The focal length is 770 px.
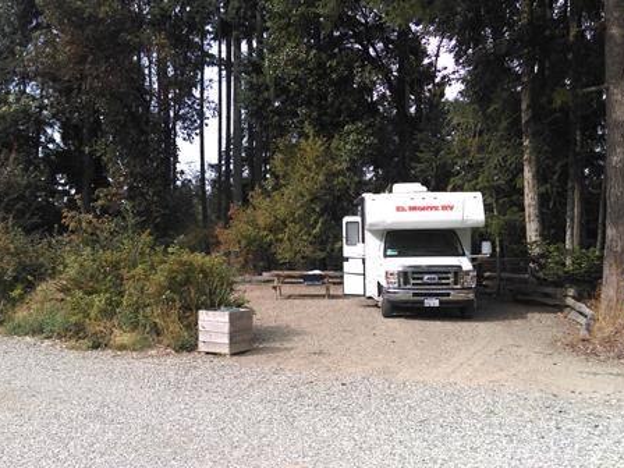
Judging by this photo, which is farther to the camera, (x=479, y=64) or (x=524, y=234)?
(x=524, y=234)

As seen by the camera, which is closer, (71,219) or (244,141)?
(71,219)

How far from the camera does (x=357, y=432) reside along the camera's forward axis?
7.25 meters

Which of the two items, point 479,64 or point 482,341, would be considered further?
point 479,64

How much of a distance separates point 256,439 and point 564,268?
16.8 meters

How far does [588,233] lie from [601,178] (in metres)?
3.30

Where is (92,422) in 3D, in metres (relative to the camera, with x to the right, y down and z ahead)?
(-2.17, 1.87, 7.51)

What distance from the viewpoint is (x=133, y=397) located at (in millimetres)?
8839

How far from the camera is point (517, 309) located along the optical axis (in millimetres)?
19178

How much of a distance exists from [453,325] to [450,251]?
2.26m

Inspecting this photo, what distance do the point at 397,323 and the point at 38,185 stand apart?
94.1 feet

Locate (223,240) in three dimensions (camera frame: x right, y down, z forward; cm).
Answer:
(-335, 24, 2891)

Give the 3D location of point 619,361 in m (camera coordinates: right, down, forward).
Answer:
(4.76, 1.98, 12.10)

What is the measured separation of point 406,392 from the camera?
30.7 feet

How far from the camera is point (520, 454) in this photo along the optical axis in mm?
6481

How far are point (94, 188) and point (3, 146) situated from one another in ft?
19.9

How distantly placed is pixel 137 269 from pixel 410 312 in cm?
688

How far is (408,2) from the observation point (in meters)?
17.9

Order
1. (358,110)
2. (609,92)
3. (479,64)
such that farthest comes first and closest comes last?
(358,110) → (479,64) → (609,92)

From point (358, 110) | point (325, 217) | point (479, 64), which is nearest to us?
point (479, 64)

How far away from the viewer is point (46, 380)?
9881mm

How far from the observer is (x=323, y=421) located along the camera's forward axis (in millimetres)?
7731

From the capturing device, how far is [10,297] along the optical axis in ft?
54.3
